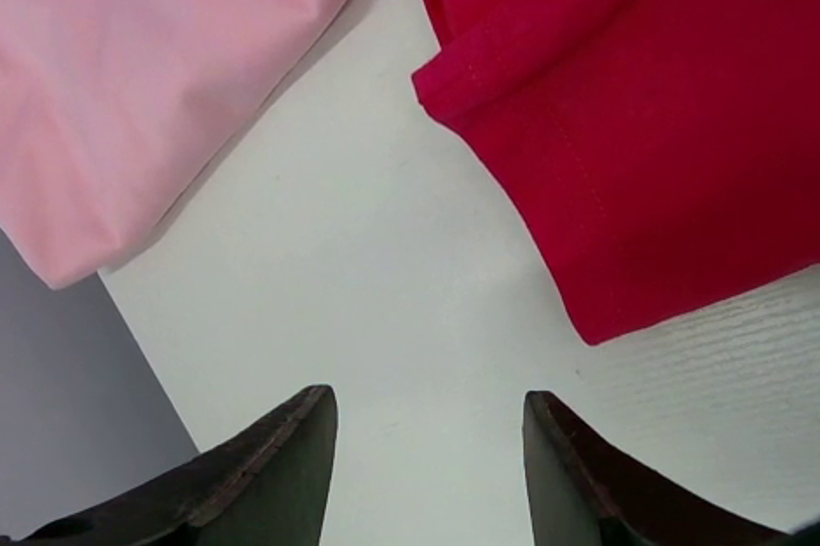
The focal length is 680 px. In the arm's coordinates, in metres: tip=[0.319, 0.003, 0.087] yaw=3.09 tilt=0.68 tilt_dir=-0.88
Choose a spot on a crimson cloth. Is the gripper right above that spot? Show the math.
Crimson cloth: pixel (723, 93)
Where the gripper would land: (552, 296)
Error right in the image ≈ 0.044 m
Error up in the image ≈ 0.063 m
Image right, in the arm's axes = (cos(yaw), sin(yaw)) = (cos(3.09), sin(3.09)) = (-0.999, 0.052)
Image up, in the arm's axes = (-sin(yaw), cos(yaw)) = (-0.052, -0.999)
Move = error right × image right + error up × image up = 0.044 × (-0.999, 0.052) + 0.063 × (-0.052, -0.999) = (-0.047, -0.061) m
Goal = tip + move = (0.319, 0.003) + (-0.047, -0.061) = (0.272, -0.058) m
Distance to move = √((-0.047)² + (-0.061)²) = 0.077 m
Lined up (within 0.02 m)? 0.077 ≥ 0.02, so no
